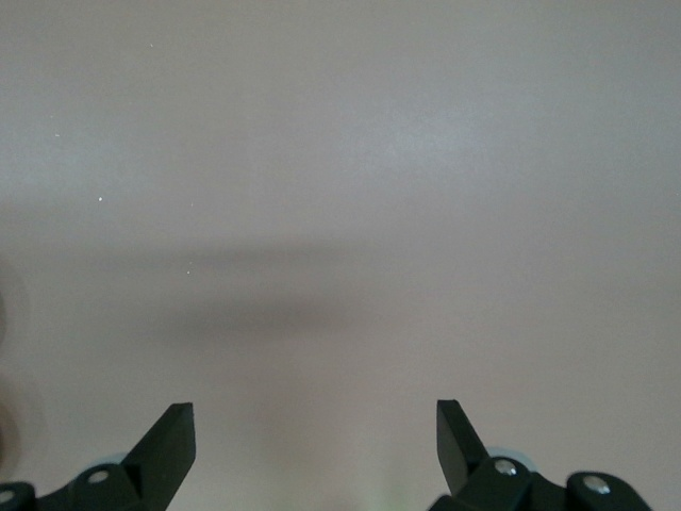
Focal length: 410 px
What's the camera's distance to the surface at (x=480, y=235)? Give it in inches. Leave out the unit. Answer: 22.3
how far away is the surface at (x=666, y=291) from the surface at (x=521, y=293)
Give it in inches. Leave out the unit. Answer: 7.9
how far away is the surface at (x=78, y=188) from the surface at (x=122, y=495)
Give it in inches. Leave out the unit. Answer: 23.5
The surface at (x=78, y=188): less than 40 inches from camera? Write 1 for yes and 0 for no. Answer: 1
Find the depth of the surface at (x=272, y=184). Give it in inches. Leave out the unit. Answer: 22.3
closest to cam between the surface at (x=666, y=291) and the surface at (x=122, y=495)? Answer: surface at (x=122, y=495)
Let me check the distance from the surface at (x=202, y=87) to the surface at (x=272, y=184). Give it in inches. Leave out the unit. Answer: 6.2
